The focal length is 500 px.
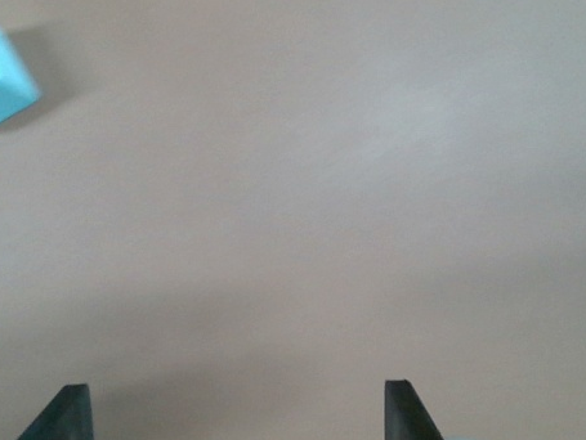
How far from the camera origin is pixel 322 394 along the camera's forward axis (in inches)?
15.26

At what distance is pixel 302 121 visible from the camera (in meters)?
0.38

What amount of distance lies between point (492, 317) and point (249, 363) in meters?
0.19

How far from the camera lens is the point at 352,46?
383 millimetres

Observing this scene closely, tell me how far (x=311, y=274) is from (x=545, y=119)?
219 mm

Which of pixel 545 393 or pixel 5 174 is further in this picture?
pixel 545 393

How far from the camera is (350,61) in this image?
1.257ft

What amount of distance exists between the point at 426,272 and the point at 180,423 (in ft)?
0.73

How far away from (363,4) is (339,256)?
19.6cm

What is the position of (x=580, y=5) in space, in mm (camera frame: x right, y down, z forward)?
(225, -168, 391)

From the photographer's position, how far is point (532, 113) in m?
0.39

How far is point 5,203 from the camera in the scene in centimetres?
37.1

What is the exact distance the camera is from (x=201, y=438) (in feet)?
1.26

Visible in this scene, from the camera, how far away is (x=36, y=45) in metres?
0.37

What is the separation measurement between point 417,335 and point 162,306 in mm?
197

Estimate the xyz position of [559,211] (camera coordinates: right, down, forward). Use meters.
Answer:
(0.207, -0.007, 0.393)

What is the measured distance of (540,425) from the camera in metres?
0.40

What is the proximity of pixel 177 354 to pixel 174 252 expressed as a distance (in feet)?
0.26

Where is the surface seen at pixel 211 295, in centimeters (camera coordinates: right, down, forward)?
(-6.2, 5.8, 38.1)
